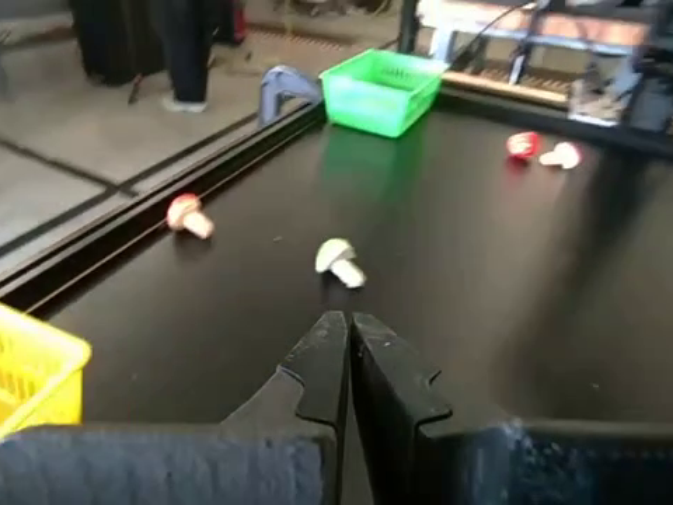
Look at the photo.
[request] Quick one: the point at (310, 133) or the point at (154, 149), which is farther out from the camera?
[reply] The point at (154, 149).
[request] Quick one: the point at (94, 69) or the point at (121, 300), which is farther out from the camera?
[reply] The point at (94, 69).
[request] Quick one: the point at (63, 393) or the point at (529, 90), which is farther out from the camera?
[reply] The point at (529, 90).
